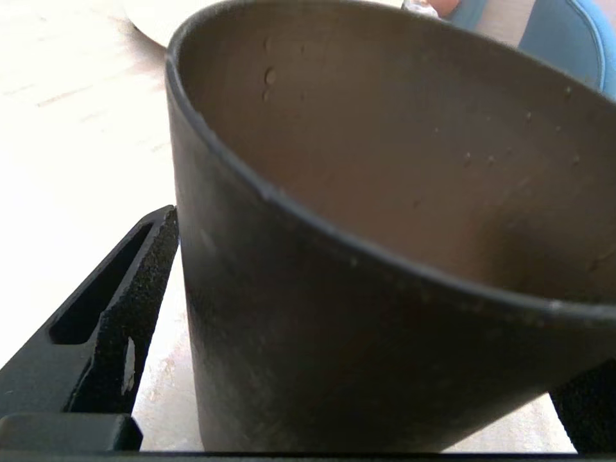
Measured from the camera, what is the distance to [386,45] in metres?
0.108

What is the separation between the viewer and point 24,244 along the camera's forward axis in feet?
0.620

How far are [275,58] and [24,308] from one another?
0.145 metres

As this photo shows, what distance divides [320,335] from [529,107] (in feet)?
0.274

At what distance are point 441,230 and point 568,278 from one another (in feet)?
0.122

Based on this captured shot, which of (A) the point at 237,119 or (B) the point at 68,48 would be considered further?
(B) the point at 68,48

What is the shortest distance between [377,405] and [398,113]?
0.271ft

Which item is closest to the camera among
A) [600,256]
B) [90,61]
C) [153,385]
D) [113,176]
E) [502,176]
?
[600,256]

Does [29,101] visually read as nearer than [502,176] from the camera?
No

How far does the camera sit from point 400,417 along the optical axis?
0.201 feet

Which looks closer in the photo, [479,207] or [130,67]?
[479,207]

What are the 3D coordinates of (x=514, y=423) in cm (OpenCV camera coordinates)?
(8.3, 7.7, 16.9)

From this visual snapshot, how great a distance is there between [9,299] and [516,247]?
18.5 cm

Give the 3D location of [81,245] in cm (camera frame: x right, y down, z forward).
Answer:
(-10.5, 0.7, 19.5)

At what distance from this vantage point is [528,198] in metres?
0.106

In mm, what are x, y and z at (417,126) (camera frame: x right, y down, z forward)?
(30, -29, 118)

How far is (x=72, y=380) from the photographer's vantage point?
6.9 cm

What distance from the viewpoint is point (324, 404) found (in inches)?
2.54

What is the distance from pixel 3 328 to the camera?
0.158 meters

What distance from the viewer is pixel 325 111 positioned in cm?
11.3

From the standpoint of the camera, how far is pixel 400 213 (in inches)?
5.09

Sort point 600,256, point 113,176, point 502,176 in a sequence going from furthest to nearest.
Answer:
point 113,176 → point 502,176 → point 600,256

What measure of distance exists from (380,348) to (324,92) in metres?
0.078
